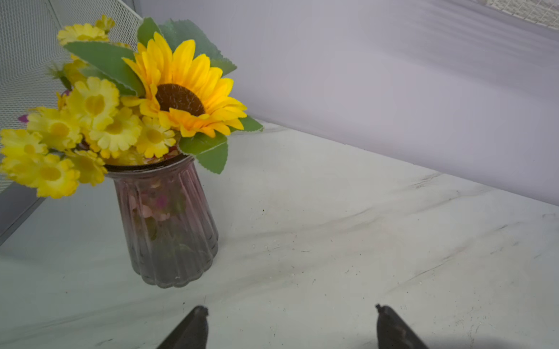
Give the depth of point 314,73 relative to the camera. I need it in inches. Number only. 19.3
Let me know the depth of point 14,274. I need it in inches. Number only. 11.6
If you measured straight from point 148,182 to point 255,213 with a ruler, what would you get? I need it in inches. Number only. 8.8
How far off is point 518,81 from whoever took this picture? I need it in inches. Number only. 16.6
please estimate depth for point 148,182
I need it in inches. Number only. 7.5
Say which is more distant from the camera: point 457,51 or point 88,329. point 457,51
distance point 88,329 and point 14,274
I need it in inches. Number only. 4.4
